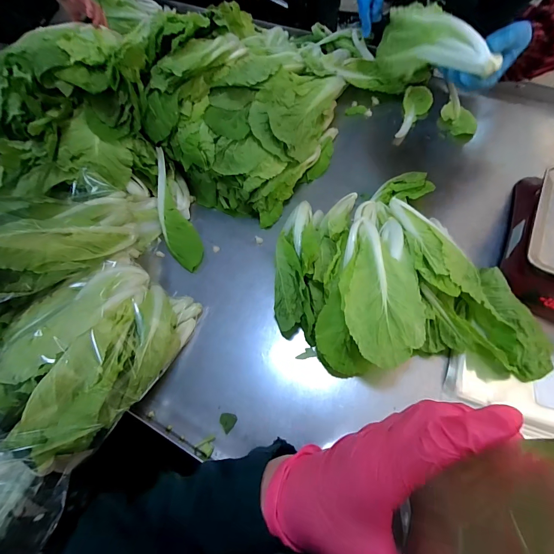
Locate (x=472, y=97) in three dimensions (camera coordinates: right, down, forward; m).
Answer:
(0.535, -0.491, 0.876)

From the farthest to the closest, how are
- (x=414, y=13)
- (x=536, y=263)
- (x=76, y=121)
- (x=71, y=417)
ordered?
1. (x=76, y=121)
2. (x=414, y=13)
3. (x=536, y=263)
4. (x=71, y=417)

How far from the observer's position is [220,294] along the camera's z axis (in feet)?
2.11

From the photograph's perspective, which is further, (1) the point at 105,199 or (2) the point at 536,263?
(1) the point at 105,199

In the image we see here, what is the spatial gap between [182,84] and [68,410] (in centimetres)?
66.1

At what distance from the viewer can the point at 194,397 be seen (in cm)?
55.6

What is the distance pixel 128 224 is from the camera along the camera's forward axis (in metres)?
0.68

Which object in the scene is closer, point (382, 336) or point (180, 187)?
point (382, 336)

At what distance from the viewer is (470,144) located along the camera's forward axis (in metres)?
0.78

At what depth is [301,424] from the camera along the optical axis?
51.6 cm

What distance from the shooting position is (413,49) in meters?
0.56

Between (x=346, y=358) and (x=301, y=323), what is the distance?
100 millimetres

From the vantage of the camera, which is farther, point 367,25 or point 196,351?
point 367,25

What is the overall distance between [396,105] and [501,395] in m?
0.76

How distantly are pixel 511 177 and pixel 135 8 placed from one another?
129.9 centimetres

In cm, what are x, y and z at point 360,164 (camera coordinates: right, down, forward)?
(23.3, -31.4, 89.5)

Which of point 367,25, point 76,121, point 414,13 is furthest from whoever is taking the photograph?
point 367,25

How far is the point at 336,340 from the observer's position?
1.801 feet

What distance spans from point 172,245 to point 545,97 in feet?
3.38

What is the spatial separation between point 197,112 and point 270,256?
0.35 metres

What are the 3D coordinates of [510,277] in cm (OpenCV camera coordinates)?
(41.5, 0.1, 56.9)

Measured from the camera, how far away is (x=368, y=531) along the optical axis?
6.85 inches

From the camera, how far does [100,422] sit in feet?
1.50
